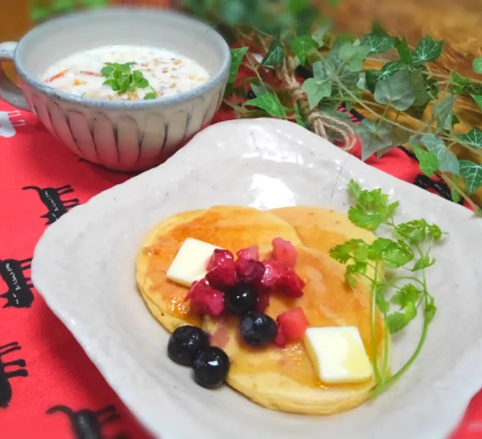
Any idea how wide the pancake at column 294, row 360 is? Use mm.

70 mm

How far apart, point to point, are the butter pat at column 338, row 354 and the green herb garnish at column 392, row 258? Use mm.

60 mm

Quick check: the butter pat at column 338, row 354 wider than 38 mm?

no

